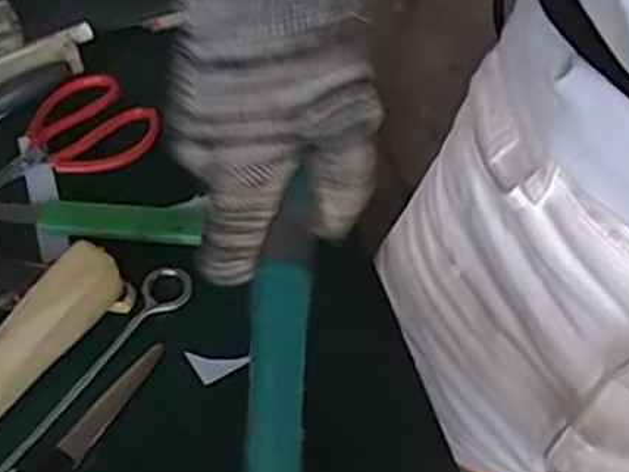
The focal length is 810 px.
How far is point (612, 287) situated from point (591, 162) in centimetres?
6.3

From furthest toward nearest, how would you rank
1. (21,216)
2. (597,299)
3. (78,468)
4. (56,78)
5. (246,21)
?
(56,78), (21,216), (78,468), (597,299), (246,21)

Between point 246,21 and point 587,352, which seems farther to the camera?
point 587,352

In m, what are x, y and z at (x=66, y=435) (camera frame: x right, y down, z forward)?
(-0.142, 0.115, 0.457)

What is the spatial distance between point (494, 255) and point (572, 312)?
0.186ft

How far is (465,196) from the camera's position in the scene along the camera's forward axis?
45.2 centimetres

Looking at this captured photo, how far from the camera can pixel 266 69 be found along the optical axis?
0.273 m

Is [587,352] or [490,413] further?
[490,413]

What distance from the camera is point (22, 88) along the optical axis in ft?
2.025

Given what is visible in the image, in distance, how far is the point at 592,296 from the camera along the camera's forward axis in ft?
1.215

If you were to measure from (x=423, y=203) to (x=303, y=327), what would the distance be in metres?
0.232

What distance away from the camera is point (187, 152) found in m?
0.289

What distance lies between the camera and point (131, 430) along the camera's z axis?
46.5 cm

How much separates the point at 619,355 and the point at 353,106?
0.176 meters

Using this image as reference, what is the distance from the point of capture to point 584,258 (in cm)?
36.4

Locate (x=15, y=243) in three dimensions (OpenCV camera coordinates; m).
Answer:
(-0.207, 0.005, 0.551)

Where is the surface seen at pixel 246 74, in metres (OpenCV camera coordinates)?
(-0.023, -0.054, 0.273)

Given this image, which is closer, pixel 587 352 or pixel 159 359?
pixel 587 352

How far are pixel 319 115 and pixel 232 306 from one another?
0.811ft

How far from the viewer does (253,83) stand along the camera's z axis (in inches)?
10.71

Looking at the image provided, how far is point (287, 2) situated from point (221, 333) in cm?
27.1

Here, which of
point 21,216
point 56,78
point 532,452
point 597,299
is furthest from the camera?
point 56,78

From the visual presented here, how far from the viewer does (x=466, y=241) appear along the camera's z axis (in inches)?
18.01
